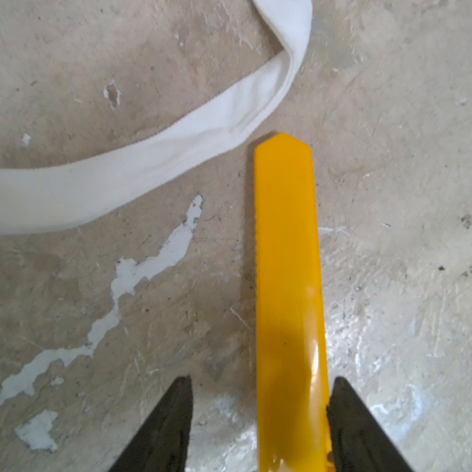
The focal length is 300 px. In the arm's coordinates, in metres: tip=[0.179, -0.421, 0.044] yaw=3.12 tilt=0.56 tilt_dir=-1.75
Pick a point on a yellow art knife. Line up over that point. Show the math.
Yellow art knife: at (288, 310)
Going straight down, the gripper lands at: (261, 382)
Offset right in the picture ≈ 0.011 m
Offset up in the picture ≈ 0.022 m
Picture right, in the arm's axes = (cos(yaw), sin(yaw)) = (cos(3.12), sin(3.12)) = (-1.000, 0.022)
Picture up, in the arm's axes = (-sin(yaw), cos(yaw)) = (-0.022, -1.000)
Move = offset right × picture right + offset up × picture up = 0.011 × (-1.000, 0.022) + 0.022 × (-0.022, -1.000) = (-0.011, -0.022) m
Goal = tip + move = (0.179, -0.421) + (-0.011, -0.022) = (0.168, -0.443) m
Distance to move = √((-0.011)² + (-0.022)²) = 0.025 m
Lined up before the move (within 0.02 m)? 0.025 ≥ 0.02, so no
